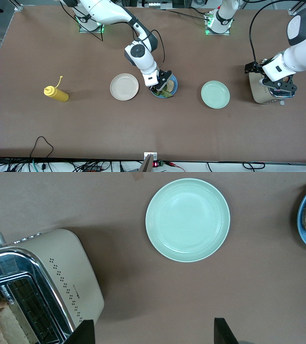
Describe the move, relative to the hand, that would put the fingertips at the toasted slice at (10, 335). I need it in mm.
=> I'd say 255 millimetres left, 101 millimetres down and 164 millimetres forward.
